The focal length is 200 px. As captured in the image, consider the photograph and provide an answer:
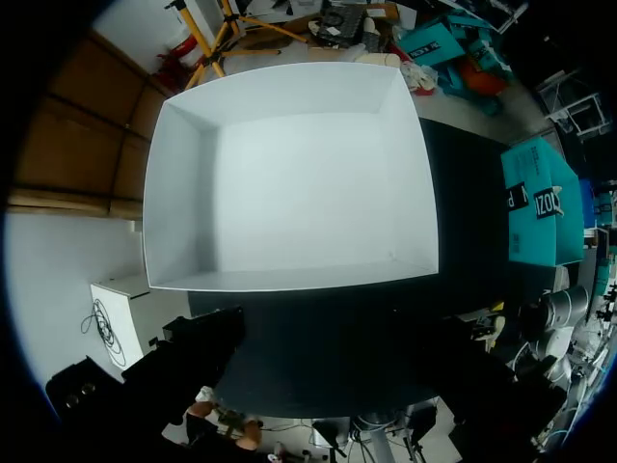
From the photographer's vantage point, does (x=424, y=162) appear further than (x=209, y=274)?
No

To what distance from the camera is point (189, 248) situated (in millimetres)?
317

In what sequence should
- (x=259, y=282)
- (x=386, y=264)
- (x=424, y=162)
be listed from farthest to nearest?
(x=386, y=264), (x=259, y=282), (x=424, y=162)

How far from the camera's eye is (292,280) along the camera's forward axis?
26.0 centimetres

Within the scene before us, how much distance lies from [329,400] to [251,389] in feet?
0.583

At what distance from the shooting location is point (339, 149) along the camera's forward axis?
0.342 m

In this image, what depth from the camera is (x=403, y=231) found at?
30.0cm

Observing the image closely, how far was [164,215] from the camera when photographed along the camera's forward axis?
0.249 metres

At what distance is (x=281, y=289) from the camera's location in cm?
21.0

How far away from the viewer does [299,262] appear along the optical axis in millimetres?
345

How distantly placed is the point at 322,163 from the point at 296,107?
120 mm

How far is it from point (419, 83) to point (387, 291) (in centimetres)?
147.0

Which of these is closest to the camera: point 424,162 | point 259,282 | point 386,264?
point 424,162

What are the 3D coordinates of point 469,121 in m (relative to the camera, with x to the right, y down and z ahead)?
(1.262, -0.953, 1.100)

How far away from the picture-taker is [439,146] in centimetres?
34.2

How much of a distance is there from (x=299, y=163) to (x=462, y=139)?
0.385m

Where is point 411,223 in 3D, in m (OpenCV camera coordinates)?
(0.137, -0.020, 0.268)

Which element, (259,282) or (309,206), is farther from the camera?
(309,206)

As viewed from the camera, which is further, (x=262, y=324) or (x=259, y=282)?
(x=262, y=324)

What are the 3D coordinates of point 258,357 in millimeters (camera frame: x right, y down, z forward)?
(-113, 242, 347)

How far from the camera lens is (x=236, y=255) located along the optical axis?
34.4 centimetres

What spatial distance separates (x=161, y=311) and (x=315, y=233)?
87.0 cm

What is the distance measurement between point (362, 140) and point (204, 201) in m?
0.317
